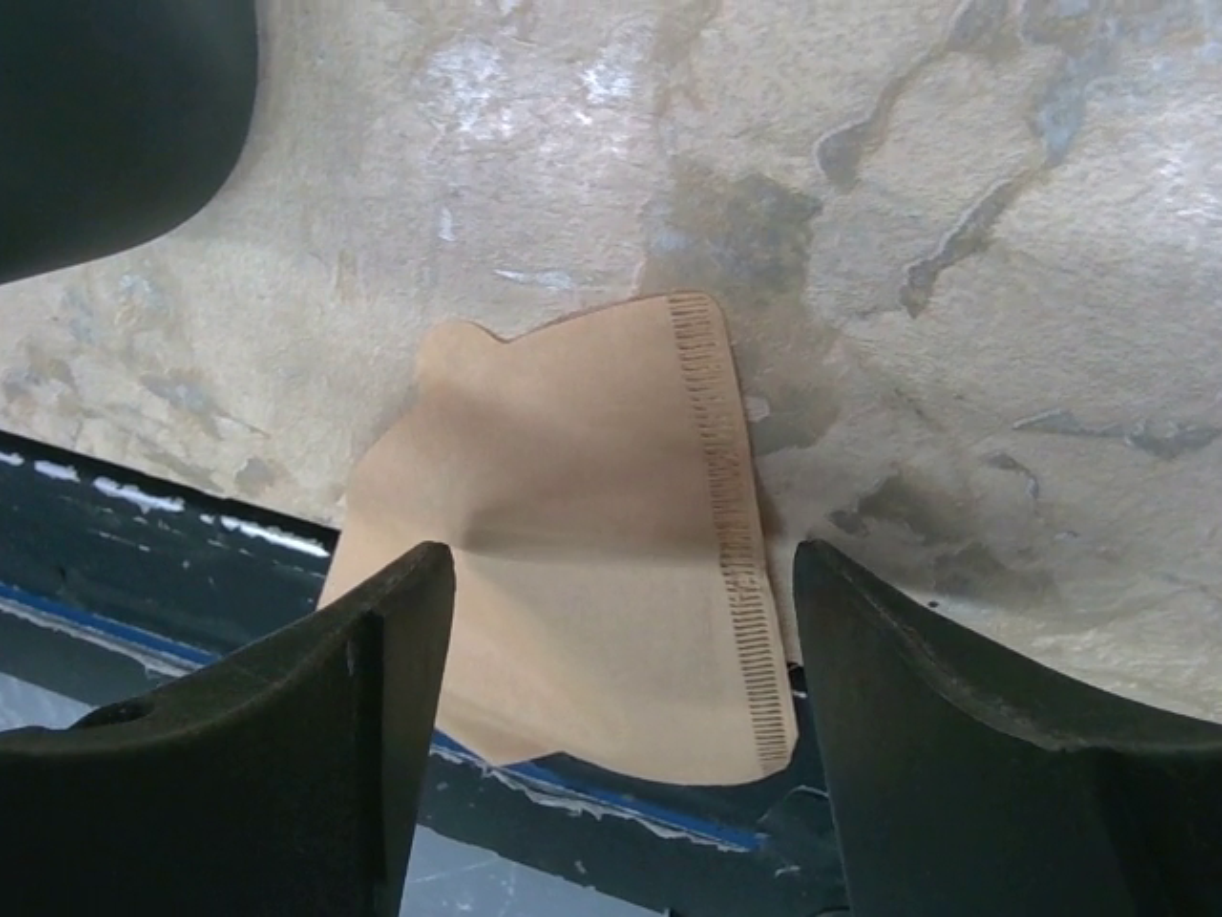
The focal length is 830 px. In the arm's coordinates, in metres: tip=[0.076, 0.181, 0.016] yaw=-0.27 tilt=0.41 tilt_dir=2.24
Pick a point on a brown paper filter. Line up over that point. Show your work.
Brown paper filter: at (562, 463)
Spot straight below the gripper: (634, 531)
Offset right in the image ≈ -0.014 m
Offset up in the image ≈ 0.013 m
Image right, in the arm's axes = (cos(yaw), sin(yaw)) = (cos(-0.27), sin(-0.27)) = (0.964, -0.267)
Image up, in the arm's axes = (-sin(yaw), cos(yaw)) = (0.267, 0.964)
Move = offset right × image right + offset up × image up = -0.014 × (0.964, -0.267) + 0.013 × (0.267, 0.964) = (-0.010, 0.016) m
Target = tip + move = (0.076, 0.181) + (-0.010, 0.016) = (0.066, 0.197) m
Distance to move = √((-0.010)² + 0.016²) = 0.019 m
Lined up to begin with (within 0.02 m)? 0.019 < 0.02, so yes
